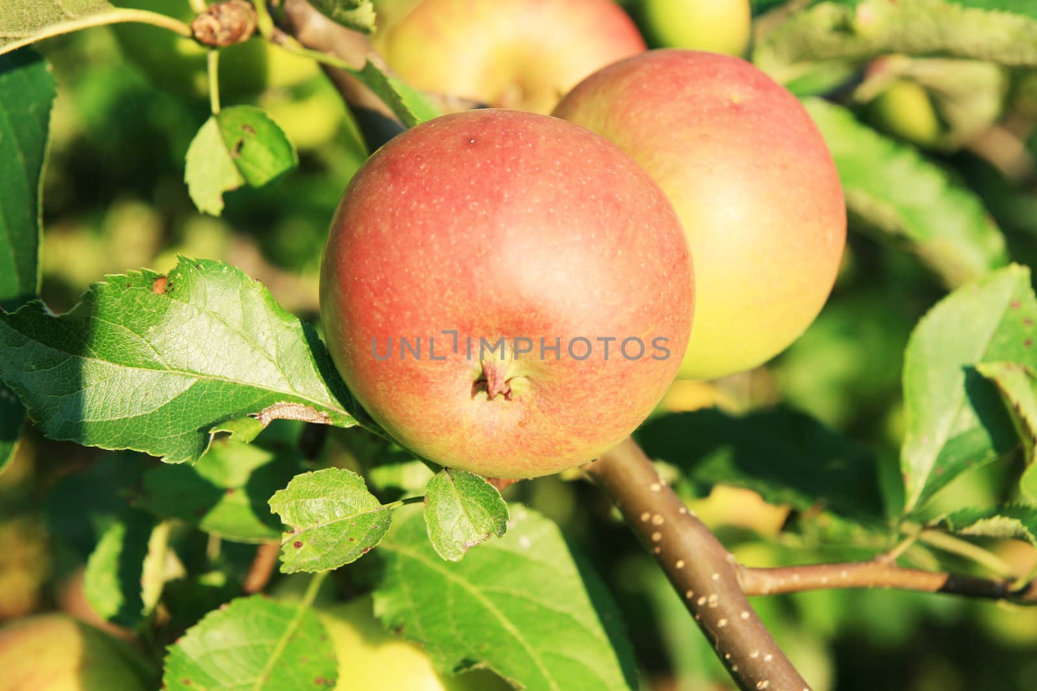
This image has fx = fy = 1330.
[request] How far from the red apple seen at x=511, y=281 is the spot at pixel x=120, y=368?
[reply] approx. 81 millimeters
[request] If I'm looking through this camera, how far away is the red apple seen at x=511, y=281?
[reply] approx. 232 millimeters
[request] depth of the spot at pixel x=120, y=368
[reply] approx. 256 millimeters
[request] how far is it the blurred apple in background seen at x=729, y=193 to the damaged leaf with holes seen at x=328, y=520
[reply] approx. 108 millimeters
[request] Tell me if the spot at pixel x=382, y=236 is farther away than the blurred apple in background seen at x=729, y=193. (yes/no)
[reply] no
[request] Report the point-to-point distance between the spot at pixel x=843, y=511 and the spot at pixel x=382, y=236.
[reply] approx. 179 millimeters
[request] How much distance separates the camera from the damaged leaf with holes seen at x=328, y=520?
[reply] approx. 249 millimeters
